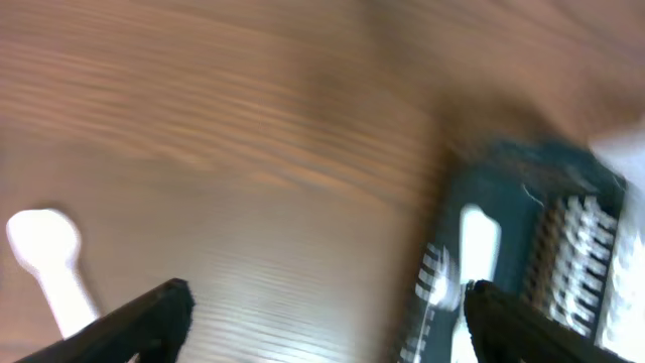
> On which side, left or right, of the fingers is the white spoon at (43, 235)?
[A] right
[B] left
[B] left
> Distance the end effector must still advance to draw level with the white spoon at (43, 235)?
[A] 8.6 cm
[B] 17.2 cm
[C] 4.3 cm
[B] 17.2 cm
